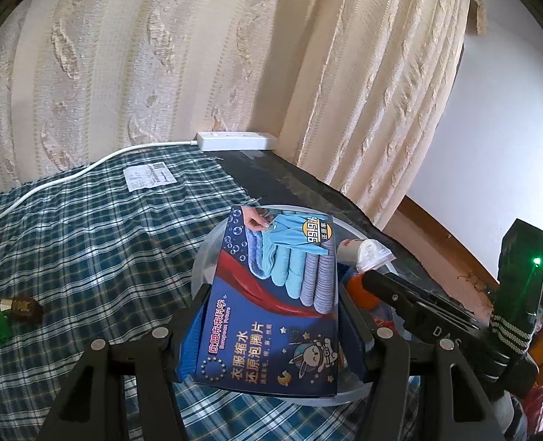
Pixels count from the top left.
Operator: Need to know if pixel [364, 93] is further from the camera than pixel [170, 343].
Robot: Yes.
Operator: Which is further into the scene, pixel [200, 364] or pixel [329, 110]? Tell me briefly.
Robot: Ranking pixel [200, 364] and pixel [329, 110] by depth, the farther comes out as pixel [329, 110].
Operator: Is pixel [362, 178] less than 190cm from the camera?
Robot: Yes.
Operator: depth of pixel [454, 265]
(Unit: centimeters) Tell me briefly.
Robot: The distance from the camera to pixel [454, 265] is 182.2cm.
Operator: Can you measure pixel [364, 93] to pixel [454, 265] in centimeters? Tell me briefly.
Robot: Taking depth into account, pixel [364, 93] and pixel [454, 265] are 235.5cm apart.
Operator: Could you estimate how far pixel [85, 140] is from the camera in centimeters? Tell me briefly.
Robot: From where the picture was taken, pixel [85, 140] is about 27.3cm away.
